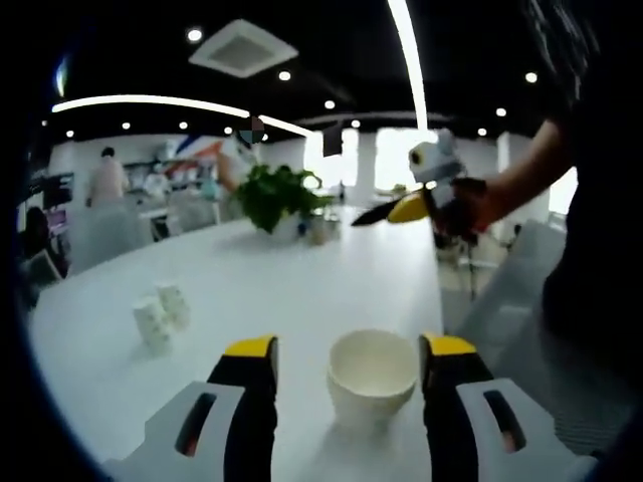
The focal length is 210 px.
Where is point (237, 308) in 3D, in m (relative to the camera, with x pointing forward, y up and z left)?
(0.370, -0.120, 0.207)

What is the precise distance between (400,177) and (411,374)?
5701mm

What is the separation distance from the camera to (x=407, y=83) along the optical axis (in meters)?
2.866

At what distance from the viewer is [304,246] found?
0.770m

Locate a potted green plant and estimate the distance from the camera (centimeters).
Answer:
(276,196), 68.7 centimeters

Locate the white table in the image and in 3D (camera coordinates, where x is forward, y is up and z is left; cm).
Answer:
(301,291), at (45.8, -9.7, 9.2)

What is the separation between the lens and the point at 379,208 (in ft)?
1.115

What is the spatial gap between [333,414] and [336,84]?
4.308 metres

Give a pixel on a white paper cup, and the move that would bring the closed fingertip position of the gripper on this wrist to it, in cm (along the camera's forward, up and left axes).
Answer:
[372,377], offset (2.2, -5.2, -2.5)

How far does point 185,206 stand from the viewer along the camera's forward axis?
199.9cm

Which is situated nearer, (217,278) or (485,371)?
(485,371)

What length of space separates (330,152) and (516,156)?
432.9 cm

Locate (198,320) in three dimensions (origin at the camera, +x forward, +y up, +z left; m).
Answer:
(0.312, -0.136, 0.269)

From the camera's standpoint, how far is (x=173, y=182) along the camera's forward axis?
3.622 m

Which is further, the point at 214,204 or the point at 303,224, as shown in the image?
the point at 214,204

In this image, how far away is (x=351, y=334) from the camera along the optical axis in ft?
0.576

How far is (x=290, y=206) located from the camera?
0.742 m

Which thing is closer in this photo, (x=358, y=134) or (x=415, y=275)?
(x=415, y=275)

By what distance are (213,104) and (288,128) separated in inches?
102.97

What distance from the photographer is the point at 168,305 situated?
0.260 m
